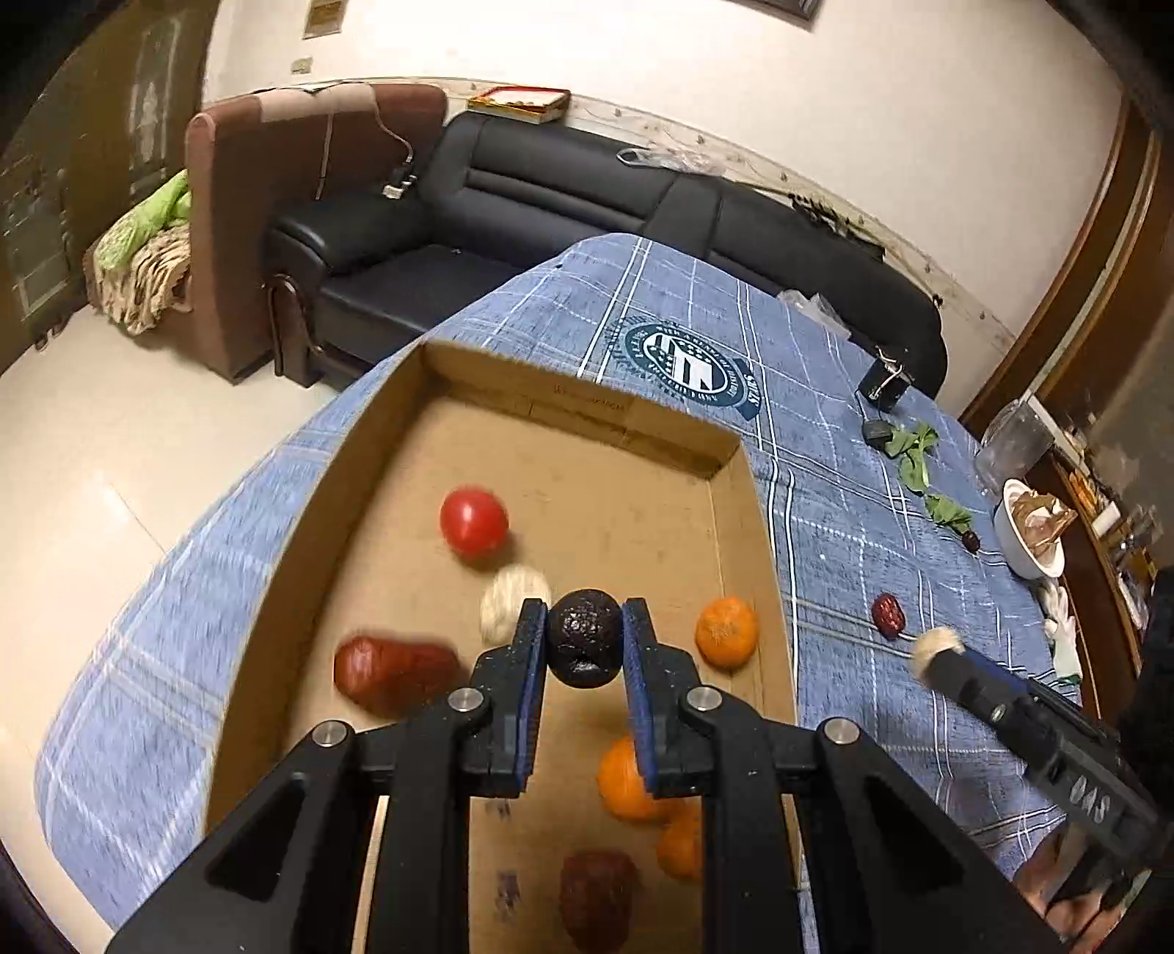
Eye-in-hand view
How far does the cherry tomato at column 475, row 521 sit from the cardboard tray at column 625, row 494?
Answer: Roughly 10.2 cm.
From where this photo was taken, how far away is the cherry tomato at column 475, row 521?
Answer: 18.5 cm or so.
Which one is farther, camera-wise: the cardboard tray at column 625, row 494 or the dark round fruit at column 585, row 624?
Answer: It's the cardboard tray.
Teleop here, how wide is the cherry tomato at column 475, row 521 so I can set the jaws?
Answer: I'd put it at 2.9 cm.
